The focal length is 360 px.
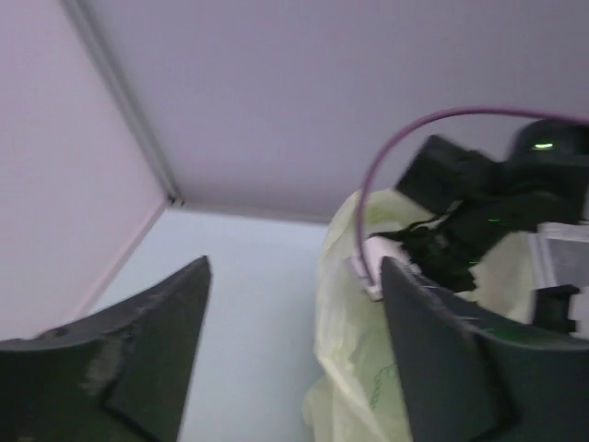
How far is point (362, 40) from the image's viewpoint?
21.33 inches

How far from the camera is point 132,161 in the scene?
80.4 cm

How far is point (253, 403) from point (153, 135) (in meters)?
0.60

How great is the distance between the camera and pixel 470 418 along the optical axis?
7.3 centimetres

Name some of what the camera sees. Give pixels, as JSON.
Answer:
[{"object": "bag", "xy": [369, 358]}]

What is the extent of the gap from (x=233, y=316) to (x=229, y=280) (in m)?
0.08

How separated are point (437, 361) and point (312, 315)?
528mm

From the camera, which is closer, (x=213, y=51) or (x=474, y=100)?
(x=474, y=100)

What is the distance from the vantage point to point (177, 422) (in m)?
0.11

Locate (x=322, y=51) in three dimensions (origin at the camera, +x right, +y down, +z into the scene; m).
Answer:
(0.044, -0.273, 0.571)

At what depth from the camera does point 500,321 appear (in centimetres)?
8.5

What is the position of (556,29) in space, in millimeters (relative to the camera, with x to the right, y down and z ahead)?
(347, -252, 465)

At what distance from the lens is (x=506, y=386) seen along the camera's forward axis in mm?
60

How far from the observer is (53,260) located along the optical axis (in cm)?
64.1

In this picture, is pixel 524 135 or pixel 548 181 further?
pixel 524 135

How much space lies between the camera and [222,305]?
648 millimetres

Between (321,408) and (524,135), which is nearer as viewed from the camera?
(524,135)

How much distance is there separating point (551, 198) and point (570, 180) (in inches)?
0.69
